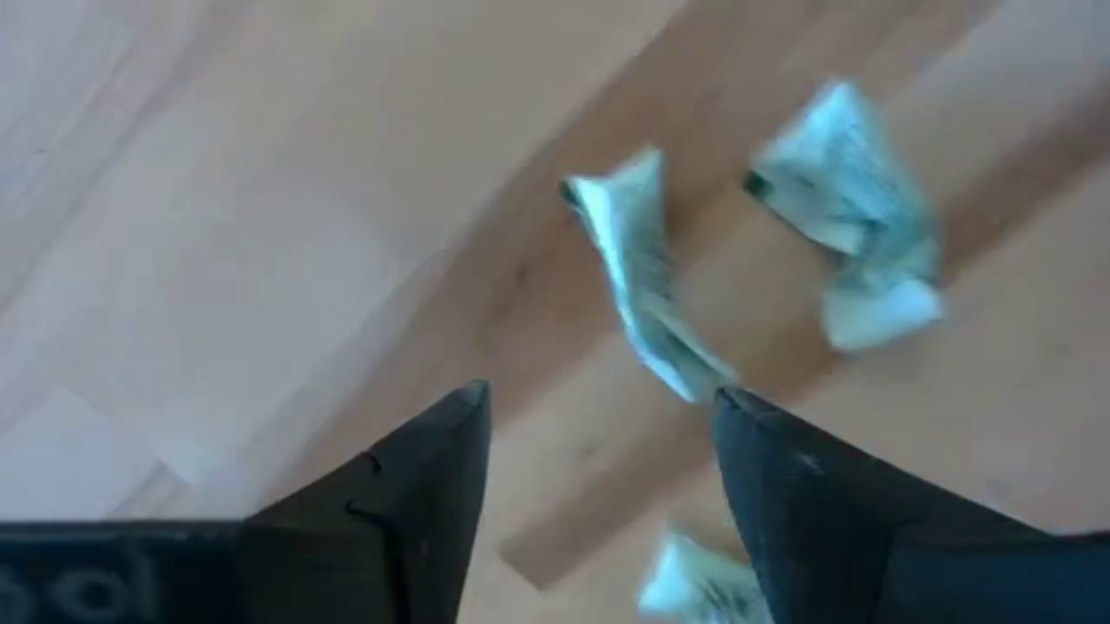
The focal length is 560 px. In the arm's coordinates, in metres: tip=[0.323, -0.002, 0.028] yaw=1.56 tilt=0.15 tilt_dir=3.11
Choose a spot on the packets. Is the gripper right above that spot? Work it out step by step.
Packets: pixel (651, 295)
Spot straight below the gripper: (600, 371)
Gap right in the image ≈ 0.010 m
Gap up in the image ≈ 0.021 m
Image right, in the arm's axes = (cos(yaw), sin(yaw)) = (cos(1.56), sin(1.56)) = (0.011, 1.000)
Image up, in the arm's axes = (-sin(yaw), cos(yaw)) = (-1.000, 0.011)
Move = gap right × image right + gap up × image up = 0.010 × (0.011, 1.000) + 0.021 × (-1.000, 0.011) = (-0.021, 0.010) m
New position = tip + move = (0.323, -0.002) + (-0.021, 0.010) = (0.302, 0.008) m
Distance to move = √((-0.021)² + 0.010²) = 0.023 m
Lined up (within 0.02 m)? 0.023 ≥ 0.02, so no
